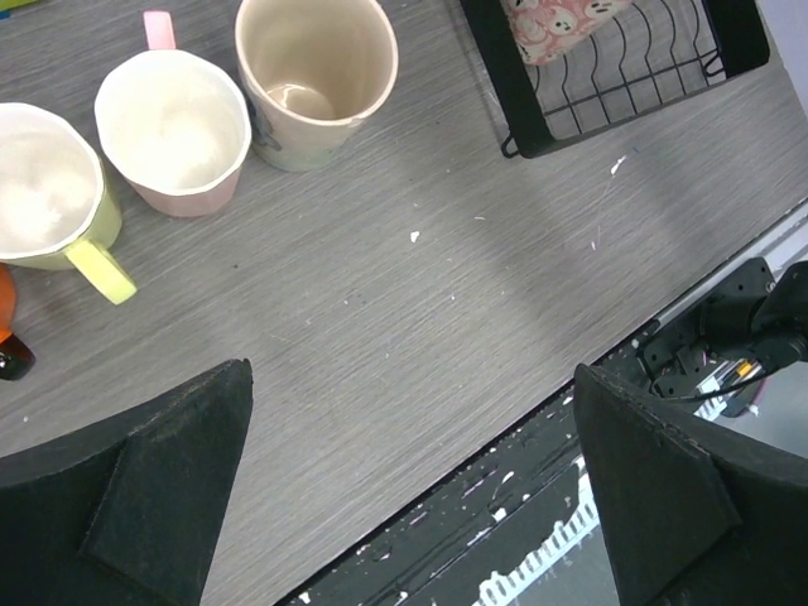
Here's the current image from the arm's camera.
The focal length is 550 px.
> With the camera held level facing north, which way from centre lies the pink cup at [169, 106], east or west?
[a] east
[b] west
[b]
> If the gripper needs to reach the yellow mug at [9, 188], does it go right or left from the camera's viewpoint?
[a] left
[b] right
[a]
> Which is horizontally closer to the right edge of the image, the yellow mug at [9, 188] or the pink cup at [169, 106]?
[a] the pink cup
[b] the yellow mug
[a]
